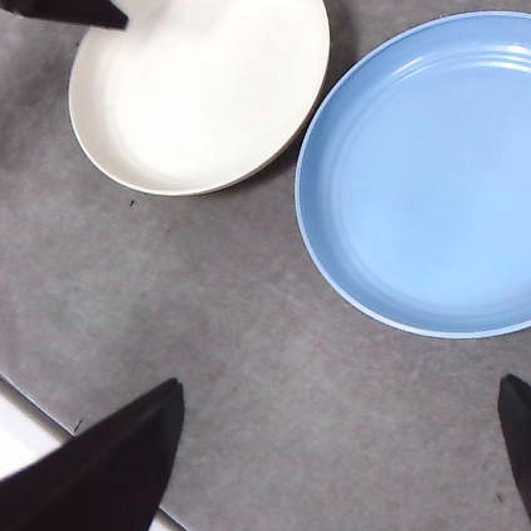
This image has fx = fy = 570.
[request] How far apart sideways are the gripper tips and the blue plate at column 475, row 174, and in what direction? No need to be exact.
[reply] right by 8 cm
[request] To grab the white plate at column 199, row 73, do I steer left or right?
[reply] left
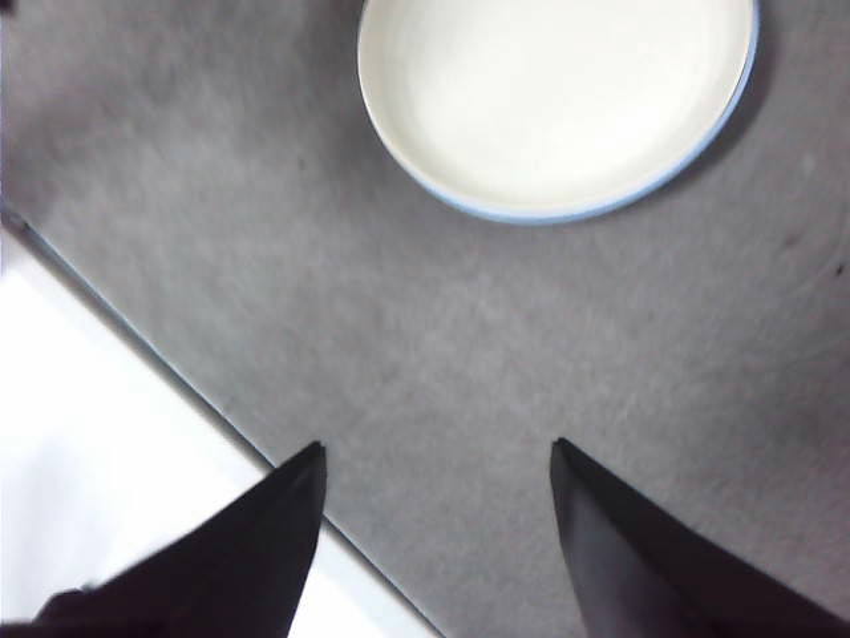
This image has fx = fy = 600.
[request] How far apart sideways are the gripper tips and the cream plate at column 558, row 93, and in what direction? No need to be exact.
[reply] right by 7 cm
